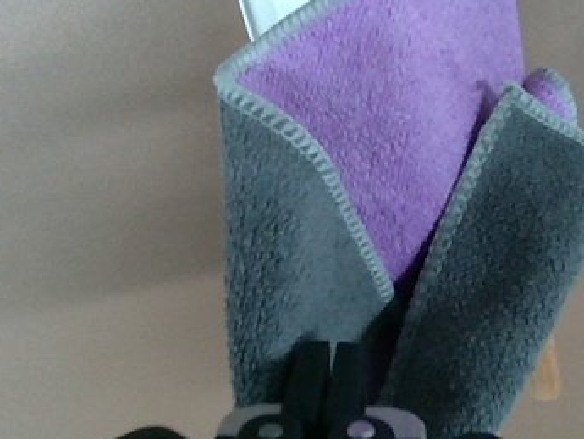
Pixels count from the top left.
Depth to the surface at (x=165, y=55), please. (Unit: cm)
30.3 cm

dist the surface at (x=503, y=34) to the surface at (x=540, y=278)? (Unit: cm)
7.8 cm

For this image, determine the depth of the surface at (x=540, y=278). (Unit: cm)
17.5 cm

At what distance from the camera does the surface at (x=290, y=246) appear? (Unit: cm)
15.0 cm

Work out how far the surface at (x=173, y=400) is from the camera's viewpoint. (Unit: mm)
384 mm

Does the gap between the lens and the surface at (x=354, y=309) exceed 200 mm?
Nope

